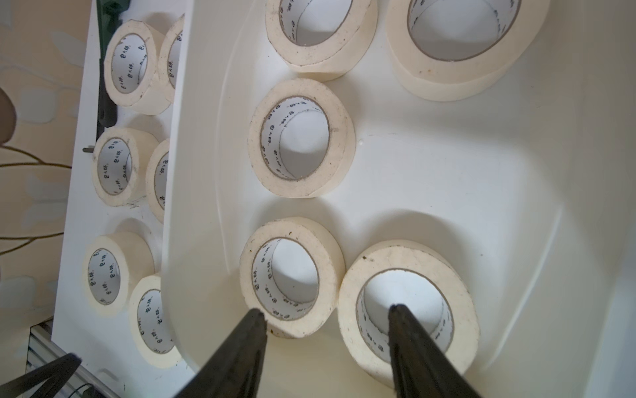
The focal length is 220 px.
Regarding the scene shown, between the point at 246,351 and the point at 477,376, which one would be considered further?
the point at 477,376

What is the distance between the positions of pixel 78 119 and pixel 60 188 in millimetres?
155

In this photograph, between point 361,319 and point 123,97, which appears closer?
point 361,319

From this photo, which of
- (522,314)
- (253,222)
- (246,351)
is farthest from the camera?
(253,222)

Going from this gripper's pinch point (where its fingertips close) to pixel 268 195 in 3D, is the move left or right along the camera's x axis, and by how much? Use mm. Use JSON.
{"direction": "left", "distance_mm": 66}

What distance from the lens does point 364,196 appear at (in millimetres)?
240

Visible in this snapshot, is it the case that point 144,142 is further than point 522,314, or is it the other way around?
point 144,142

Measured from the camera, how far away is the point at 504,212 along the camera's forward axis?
199 mm

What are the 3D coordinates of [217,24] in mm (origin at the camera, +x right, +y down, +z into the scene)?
(-107, -163, 229)

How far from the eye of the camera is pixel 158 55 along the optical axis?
0.304 m

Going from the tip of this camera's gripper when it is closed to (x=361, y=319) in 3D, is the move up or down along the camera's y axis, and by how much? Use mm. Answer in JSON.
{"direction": "down", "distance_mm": 62}

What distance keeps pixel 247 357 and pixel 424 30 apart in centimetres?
28.0

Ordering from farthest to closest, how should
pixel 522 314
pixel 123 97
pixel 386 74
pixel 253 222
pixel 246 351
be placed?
pixel 123 97
pixel 253 222
pixel 386 74
pixel 522 314
pixel 246 351

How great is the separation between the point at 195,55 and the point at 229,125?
0.070 m

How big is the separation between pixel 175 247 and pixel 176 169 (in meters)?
0.077

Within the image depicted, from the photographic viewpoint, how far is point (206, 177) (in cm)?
25.4

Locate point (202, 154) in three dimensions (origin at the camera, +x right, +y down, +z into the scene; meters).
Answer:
(-0.130, -0.041, 0.242)

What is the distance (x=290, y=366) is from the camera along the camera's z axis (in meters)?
0.221

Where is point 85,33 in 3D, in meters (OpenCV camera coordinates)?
(-0.482, -0.307, 0.453)

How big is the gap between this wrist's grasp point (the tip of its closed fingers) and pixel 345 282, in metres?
0.119

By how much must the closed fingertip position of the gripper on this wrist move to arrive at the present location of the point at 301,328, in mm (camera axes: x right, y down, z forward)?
(-21, 74, 128)

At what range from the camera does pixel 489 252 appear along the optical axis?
202mm

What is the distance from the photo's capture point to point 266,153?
0.814ft

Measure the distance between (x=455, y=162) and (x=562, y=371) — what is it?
15.2cm

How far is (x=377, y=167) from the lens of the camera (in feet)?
0.775

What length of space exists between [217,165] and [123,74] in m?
0.246

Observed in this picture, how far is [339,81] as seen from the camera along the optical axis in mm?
251
